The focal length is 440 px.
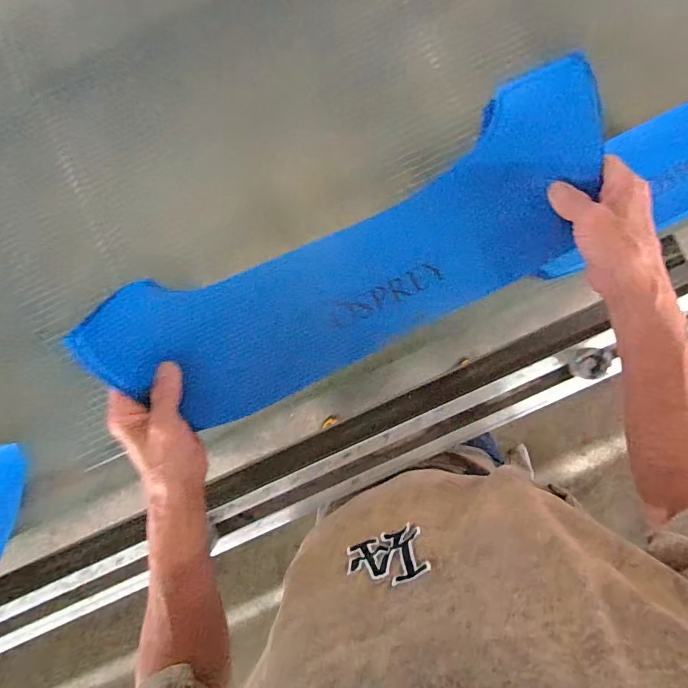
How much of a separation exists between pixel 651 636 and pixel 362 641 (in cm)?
13.5

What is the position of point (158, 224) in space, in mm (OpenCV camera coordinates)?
(-242, -155, 577)

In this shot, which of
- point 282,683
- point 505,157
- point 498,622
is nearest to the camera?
point 498,622

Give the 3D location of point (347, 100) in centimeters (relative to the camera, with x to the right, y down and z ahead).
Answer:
(0.4, -30.7, 55.9)

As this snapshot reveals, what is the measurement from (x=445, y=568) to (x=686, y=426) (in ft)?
0.72

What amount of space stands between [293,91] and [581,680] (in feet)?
1.97

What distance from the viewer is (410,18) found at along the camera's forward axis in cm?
55.6

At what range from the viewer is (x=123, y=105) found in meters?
0.56

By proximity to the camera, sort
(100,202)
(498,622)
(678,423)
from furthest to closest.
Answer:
(100,202), (678,423), (498,622)

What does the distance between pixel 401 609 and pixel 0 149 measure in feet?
2.35

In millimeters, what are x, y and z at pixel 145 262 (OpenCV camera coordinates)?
(-258, -106, 577)

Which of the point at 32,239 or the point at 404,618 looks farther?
the point at 32,239

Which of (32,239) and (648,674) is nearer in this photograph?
(648,674)

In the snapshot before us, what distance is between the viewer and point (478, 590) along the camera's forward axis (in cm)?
23.7

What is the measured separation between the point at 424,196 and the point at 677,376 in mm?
260

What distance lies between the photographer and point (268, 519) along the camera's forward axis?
1.703ft

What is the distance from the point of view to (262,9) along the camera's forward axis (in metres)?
0.53

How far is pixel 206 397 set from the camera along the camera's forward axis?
15.72 inches

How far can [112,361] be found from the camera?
35.7cm

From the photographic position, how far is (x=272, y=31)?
0.53 metres

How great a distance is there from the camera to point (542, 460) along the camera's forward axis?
4.136ft

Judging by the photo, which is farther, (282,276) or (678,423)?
(282,276)

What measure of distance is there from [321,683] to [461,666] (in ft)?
0.24
